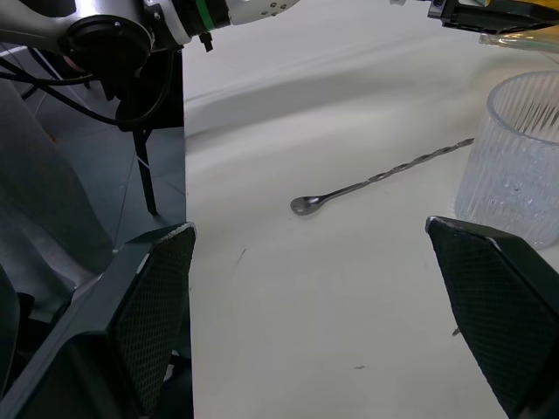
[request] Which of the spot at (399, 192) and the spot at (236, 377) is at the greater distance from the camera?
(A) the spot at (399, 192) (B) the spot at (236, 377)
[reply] (A) the spot at (399, 192)
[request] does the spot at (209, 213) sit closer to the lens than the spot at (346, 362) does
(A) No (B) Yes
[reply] (A) No
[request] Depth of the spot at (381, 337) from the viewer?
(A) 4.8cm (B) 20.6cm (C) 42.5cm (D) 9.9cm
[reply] (B) 20.6cm
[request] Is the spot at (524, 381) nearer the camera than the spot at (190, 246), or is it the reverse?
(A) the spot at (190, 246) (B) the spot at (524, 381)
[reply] (B) the spot at (524, 381)
